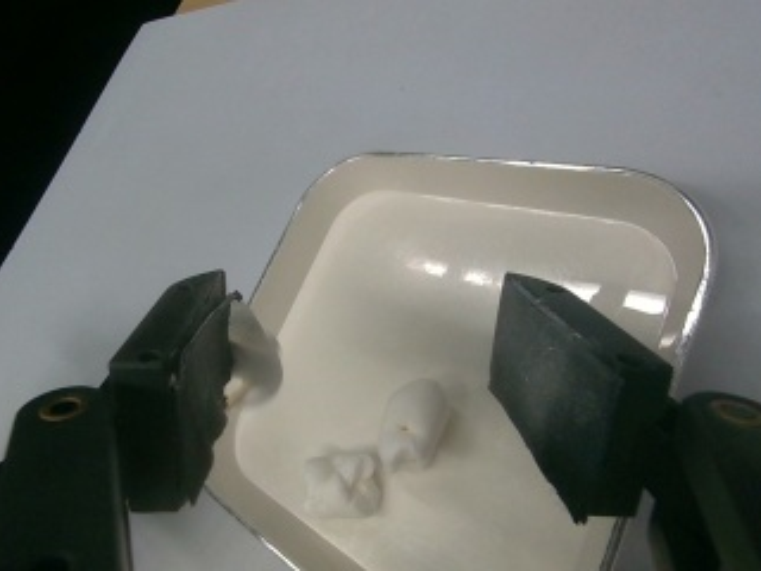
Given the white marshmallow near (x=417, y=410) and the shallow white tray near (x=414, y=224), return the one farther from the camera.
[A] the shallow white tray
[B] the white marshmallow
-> [A]
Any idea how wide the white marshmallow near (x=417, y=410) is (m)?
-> 0.019m.
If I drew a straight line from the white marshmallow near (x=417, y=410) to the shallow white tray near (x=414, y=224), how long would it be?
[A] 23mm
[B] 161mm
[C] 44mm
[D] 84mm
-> [D]
